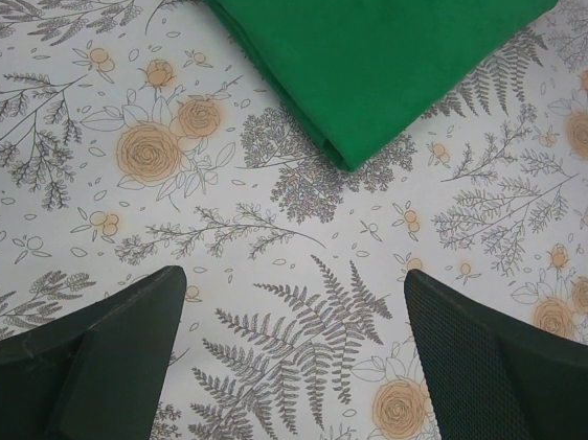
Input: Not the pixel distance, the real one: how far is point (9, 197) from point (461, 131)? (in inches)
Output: Around 12.5 in
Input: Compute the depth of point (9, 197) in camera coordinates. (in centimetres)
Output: Around 23.7 cm
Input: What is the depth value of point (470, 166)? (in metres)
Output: Around 0.323 m
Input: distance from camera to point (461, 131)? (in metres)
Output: Around 0.327 m
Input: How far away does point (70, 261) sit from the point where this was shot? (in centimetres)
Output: Around 23.9 cm
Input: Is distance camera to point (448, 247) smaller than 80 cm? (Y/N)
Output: Y
